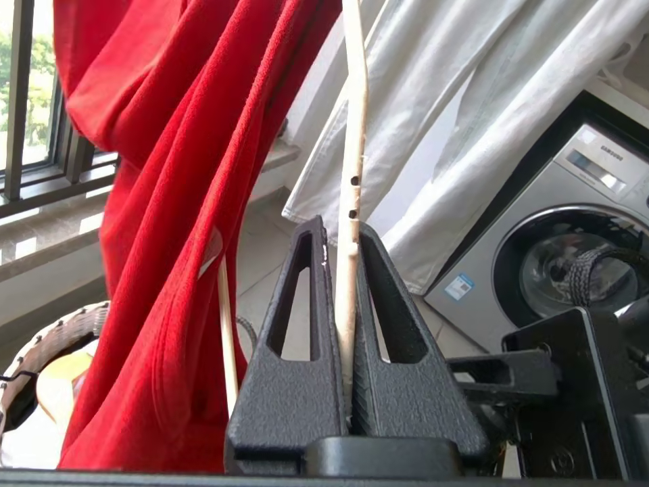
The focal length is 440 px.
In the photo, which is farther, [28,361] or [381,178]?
[381,178]

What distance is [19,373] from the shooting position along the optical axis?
2.019 ft

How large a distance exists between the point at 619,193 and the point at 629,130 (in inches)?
7.29

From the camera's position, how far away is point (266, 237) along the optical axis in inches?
68.20

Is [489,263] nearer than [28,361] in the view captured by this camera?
No

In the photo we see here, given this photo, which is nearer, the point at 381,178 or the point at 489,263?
the point at 381,178

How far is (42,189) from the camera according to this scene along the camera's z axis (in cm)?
91.0

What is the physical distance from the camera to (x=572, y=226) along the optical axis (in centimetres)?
150.9

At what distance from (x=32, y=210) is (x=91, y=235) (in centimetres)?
13.1

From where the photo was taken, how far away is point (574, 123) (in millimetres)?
1357

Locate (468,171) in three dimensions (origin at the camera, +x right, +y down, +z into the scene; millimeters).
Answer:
(286, -143, 896)

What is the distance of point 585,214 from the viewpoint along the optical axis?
145.5 centimetres

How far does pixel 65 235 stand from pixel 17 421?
1.483 ft

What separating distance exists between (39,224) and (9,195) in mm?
94

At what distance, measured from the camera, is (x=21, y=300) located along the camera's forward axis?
89.5 cm

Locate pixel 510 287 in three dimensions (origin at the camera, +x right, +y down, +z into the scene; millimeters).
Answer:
(667, 159, 1616)

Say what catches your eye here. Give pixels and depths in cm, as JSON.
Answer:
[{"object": "small round white laundry basket", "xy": [30, 365], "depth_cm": 64.3}]

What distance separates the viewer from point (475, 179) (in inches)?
35.31
